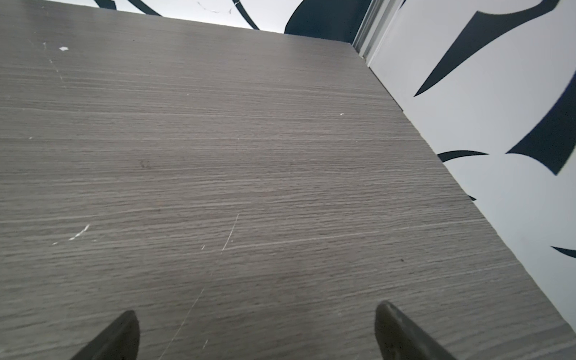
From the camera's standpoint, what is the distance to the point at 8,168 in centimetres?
14.6

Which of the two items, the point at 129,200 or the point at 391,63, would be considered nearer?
the point at 129,200

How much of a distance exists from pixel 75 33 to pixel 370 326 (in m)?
0.398

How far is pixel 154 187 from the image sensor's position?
0.549 ft

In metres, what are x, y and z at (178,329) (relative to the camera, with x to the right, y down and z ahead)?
(-0.058, 0.073, 0.126)

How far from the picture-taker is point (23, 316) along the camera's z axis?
110 millimetres

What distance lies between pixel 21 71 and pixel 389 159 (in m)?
0.363

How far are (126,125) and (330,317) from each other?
206 millimetres

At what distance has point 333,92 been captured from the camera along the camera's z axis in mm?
316

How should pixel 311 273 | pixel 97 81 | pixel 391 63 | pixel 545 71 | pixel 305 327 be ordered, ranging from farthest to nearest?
pixel 391 63
pixel 545 71
pixel 97 81
pixel 311 273
pixel 305 327

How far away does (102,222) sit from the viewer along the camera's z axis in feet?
0.472

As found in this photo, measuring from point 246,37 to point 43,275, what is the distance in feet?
1.143

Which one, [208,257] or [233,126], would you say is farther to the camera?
[233,126]

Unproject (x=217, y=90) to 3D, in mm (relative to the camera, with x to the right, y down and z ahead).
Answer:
(-78, -91, 256)

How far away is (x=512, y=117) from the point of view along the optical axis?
27.6 centimetres

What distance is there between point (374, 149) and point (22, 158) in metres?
0.301

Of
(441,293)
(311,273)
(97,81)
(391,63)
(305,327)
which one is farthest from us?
(391,63)

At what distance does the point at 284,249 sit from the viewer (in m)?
0.170

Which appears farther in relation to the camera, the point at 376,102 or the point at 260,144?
the point at 376,102

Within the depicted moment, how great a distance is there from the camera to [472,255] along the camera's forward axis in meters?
0.219

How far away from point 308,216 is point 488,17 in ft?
0.987

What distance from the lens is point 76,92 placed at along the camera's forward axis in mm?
199

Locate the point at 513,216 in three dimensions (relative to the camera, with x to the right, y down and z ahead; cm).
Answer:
(23.7, 3.5, 28.3)
